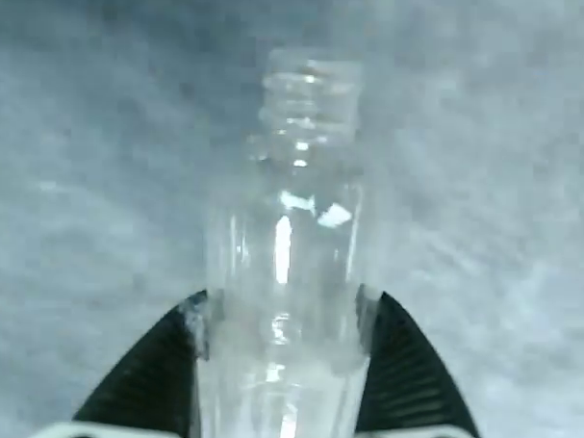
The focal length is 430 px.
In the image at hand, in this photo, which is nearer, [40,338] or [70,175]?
[70,175]

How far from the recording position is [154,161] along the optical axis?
118 millimetres

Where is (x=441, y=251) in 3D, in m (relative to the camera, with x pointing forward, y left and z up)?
(0.122, -0.042, -0.009)

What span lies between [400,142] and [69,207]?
0.10 meters

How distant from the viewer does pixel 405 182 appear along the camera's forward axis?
113 mm

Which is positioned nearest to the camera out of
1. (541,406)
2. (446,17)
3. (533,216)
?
(446,17)

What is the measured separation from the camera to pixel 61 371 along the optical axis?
0.543 feet

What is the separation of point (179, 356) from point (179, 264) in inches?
1.62

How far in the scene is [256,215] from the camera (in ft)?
0.38

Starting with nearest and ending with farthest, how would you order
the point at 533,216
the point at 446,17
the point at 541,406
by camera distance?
1. the point at 446,17
2. the point at 533,216
3. the point at 541,406

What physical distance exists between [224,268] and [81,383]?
9.0 cm

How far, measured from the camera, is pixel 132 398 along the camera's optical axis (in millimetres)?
85

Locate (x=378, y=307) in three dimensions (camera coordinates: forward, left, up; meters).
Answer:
(0.115, -0.023, -0.024)

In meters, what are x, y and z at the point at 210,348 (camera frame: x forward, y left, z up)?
(0.110, 0.021, -0.033)

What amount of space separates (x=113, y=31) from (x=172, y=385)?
0.266 feet

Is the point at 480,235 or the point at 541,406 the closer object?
the point at 480,235

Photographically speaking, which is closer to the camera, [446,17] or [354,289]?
[446,17]

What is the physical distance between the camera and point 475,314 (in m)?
0.13

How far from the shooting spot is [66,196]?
0.417 ft

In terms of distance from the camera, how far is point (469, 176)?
11.0cm

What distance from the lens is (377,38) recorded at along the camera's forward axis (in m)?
0.10

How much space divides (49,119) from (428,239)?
0.350 feet

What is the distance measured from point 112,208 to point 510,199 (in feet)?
0.36
